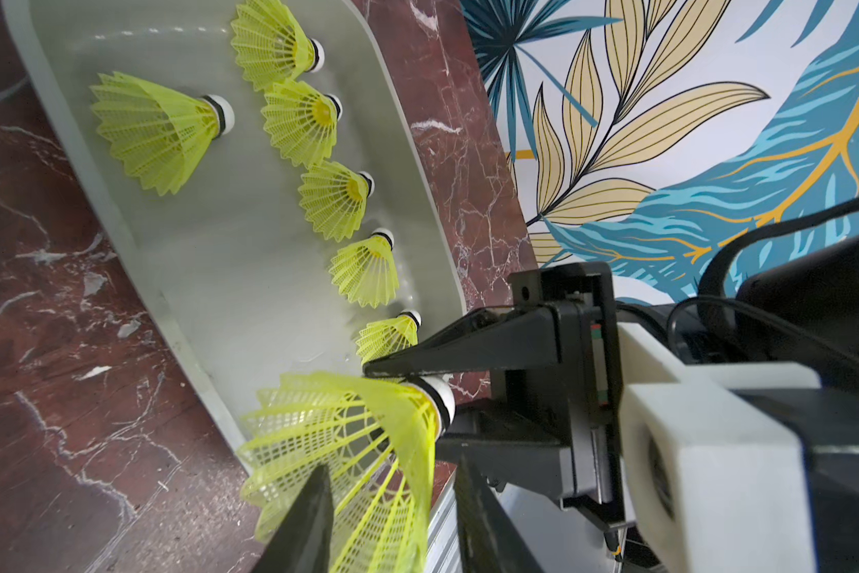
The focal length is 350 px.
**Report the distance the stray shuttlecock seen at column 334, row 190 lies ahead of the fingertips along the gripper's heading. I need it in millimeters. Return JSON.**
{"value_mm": 269}

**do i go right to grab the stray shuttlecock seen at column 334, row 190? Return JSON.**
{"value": false}

